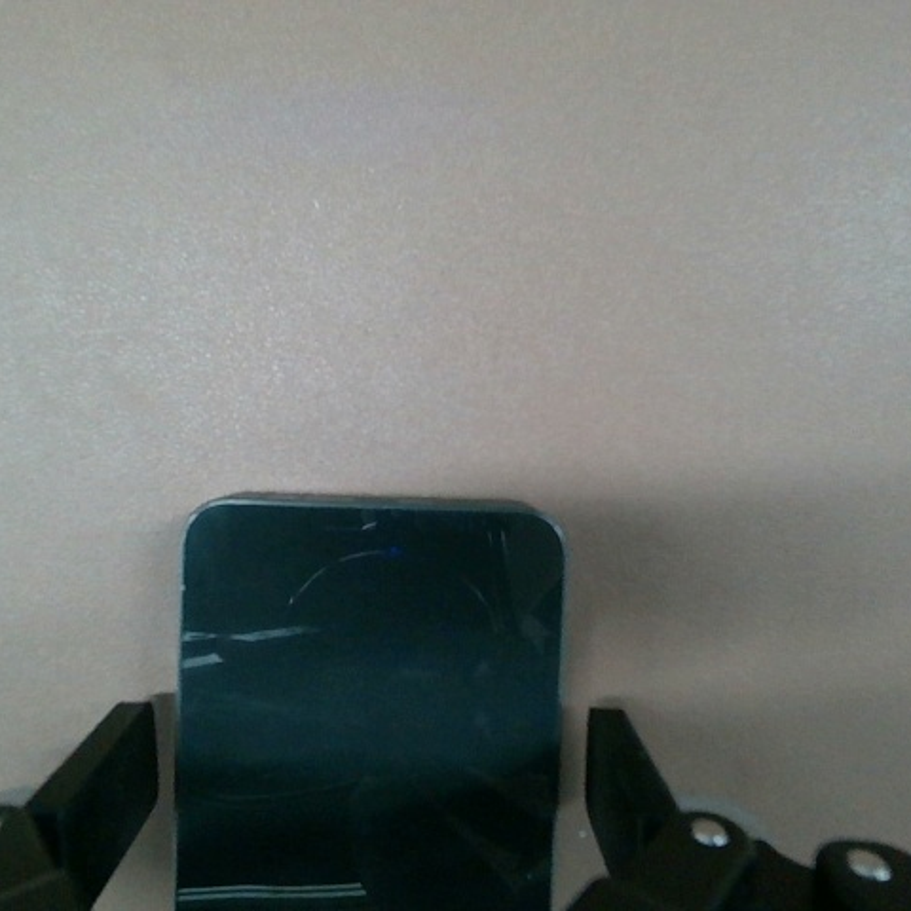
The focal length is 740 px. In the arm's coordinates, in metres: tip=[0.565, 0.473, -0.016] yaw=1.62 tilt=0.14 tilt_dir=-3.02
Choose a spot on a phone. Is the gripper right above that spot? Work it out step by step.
Phone: pixel (369, 693)
Spot straight below the gripper: (377, 725)
Offset right in the image ≈ 0.000 m
Offset up in the image ≈ 0.014 m
Image right, in the arm's axes = (cos(yaw), sin(yaw)) = (cos(1.62), sin(1.62)) = (-0.049, 0.999)
Image up, in the arm's axes = (-sin(yaw), cos(yaw)) = (-0.999, -0.049)
Move = offset right × image right + offset up × image up = 0.000 × (-0.049, 0.999) + 0.014 × (-0.999, -0.049) = (-0.014, -0.001) m
New position = tip + move = (0.565, 0.473) + (-0.014, -0.001) = (0.551, 0.472) m
Length of the move = √((-0.014)² + (-0.001)²) = 0.014 m
Lined up (within 0.02 m)? 0.014 < 0.02, so yes
